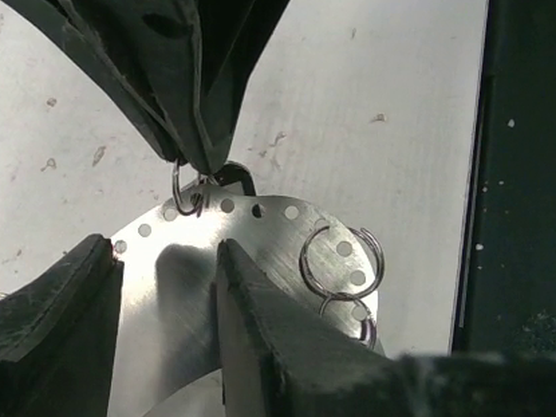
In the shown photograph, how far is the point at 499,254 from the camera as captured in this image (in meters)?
0.226

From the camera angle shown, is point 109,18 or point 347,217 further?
point 347,217

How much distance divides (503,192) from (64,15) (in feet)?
0.608

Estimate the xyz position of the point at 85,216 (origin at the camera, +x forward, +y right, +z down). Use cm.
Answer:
(24.4, -8.4, 0.4)

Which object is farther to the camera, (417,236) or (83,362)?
(417,236)

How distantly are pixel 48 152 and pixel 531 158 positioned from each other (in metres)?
0.206

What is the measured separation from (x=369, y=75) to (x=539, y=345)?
12.8 centimetres

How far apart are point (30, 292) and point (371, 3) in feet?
0.785

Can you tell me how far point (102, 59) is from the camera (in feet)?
0.381

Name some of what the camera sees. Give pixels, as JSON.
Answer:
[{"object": "keyring", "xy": [343, 266]}, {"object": "small ring", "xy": [186, 189]}]

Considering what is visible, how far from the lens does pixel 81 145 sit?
0.261m

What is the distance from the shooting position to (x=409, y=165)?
24.5 cm

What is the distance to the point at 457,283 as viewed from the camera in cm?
22.2

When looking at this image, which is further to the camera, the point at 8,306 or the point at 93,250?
the point at 93,250

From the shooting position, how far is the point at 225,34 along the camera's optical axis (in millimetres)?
128

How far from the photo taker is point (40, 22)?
0.363 feet

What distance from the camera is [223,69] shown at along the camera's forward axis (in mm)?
137

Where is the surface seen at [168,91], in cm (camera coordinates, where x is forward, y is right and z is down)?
(12.3, -2.4, -2.5)
